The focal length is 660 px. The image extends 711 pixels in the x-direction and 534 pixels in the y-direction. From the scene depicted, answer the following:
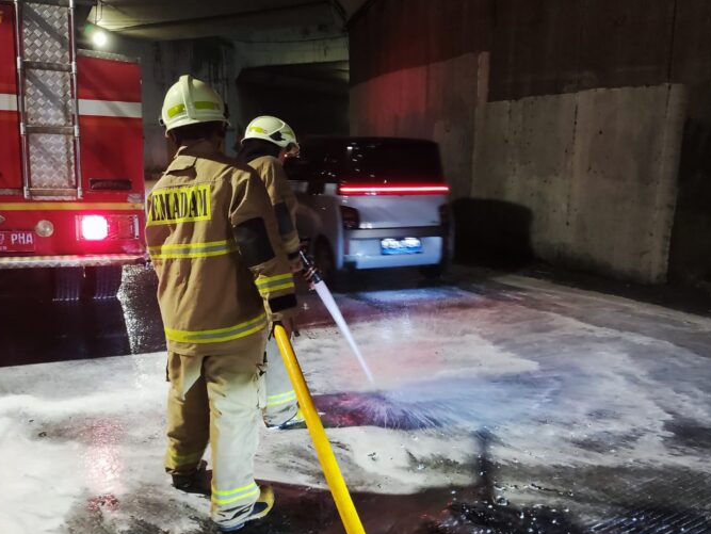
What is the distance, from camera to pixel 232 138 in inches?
1149

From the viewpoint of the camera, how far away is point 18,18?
4882 mm

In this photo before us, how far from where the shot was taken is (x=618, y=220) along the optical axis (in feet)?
28.1

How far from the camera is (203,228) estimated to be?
287 centimetres

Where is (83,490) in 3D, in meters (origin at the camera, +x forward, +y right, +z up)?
(3.35, -1.38, -1.13)

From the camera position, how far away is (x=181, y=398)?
3.10 m

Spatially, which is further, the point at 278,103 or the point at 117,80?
the point at 278,103

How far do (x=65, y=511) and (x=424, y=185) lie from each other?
6211 millimetres

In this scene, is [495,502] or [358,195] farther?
[358,195]

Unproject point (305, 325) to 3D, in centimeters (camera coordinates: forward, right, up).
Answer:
(672, -51, -60)

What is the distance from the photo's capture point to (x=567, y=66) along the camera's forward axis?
9.26 meters

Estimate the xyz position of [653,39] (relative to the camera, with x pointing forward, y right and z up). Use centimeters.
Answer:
(791, 359, 273)

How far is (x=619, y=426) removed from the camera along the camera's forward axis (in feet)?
14.0

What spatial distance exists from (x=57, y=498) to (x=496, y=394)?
2948 millimetres

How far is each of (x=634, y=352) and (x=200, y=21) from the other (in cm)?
2093

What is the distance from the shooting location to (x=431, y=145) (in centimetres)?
885

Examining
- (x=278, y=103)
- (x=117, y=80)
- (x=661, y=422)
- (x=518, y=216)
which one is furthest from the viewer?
(x=278, y=103)

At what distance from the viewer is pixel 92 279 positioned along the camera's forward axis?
6.39 meters

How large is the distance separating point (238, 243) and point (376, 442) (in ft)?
5.78

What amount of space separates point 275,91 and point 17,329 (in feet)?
82.2

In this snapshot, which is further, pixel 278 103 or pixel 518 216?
pixel 278 103

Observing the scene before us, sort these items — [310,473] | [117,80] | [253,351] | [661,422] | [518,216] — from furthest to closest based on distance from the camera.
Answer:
[518,216], [117,80], [661,422], [310,473], [253,351]

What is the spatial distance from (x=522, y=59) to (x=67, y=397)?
8.25m
